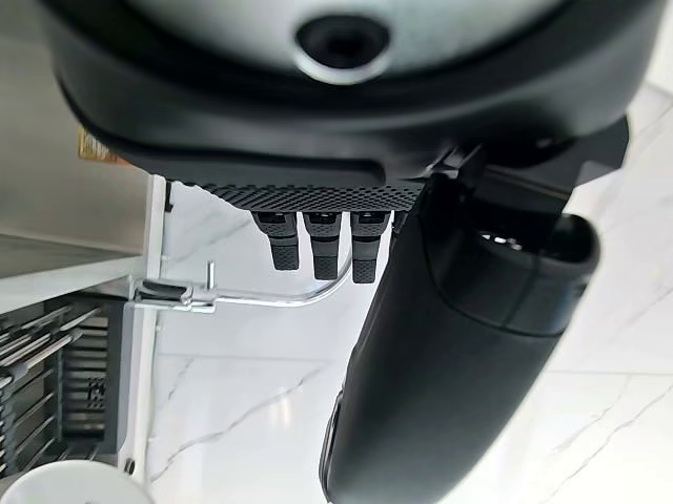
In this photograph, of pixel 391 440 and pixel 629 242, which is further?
pixel 629 242

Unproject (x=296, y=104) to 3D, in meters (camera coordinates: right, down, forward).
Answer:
(-0.009, -0.026, 0.050)

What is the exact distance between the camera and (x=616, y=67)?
0.04m

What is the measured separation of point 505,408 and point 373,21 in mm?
68

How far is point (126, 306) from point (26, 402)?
14.7 centimetres

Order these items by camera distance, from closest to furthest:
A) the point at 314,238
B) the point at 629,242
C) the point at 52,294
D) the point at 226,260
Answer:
the point at 314,238 < the point at 52,294 < the point at 226,260 < the point at 629,242

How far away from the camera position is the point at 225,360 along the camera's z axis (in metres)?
0.59

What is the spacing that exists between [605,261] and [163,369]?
2.983ft

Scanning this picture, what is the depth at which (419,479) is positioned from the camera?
73 mm

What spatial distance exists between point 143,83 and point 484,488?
94.1cm

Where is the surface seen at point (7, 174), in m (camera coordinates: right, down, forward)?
(-0.409, -0.109, 0.370)

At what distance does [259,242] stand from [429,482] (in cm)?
54.6

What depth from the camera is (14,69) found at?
0.36m

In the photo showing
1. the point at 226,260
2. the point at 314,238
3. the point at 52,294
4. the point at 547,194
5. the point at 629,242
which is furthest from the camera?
the point at 629,242

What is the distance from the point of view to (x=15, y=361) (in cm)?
23.4

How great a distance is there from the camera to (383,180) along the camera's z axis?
0.221ft

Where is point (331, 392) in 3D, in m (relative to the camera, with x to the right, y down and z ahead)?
(-0.043, 0.266, 0.671)

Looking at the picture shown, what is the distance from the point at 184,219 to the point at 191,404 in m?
0.33

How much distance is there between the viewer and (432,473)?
7.1 centimetres

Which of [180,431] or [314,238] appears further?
[180,431]

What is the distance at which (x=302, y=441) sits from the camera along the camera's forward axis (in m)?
0.67

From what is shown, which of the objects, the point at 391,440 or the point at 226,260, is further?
the point at 226,260

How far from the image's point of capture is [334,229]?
6.63 inches
